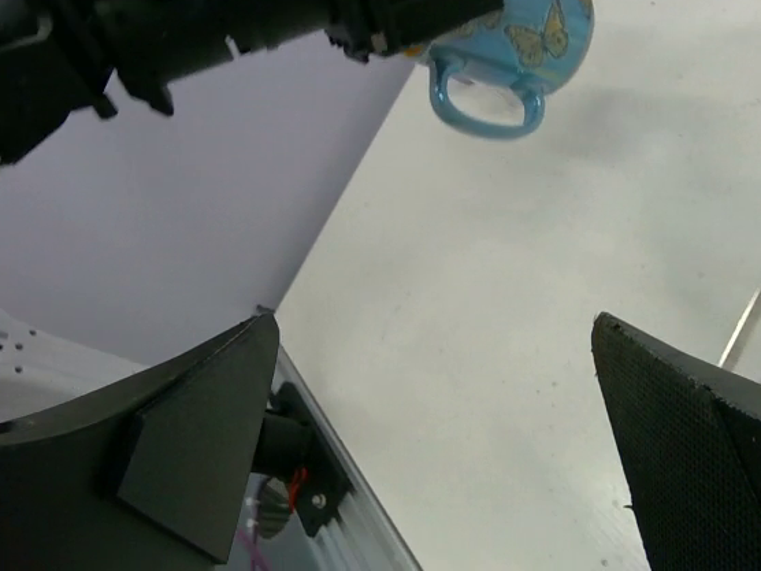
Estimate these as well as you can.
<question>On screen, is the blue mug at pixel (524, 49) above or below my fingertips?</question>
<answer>Above.</answer>
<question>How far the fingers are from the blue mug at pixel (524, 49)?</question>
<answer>25 centimetres.</answer>
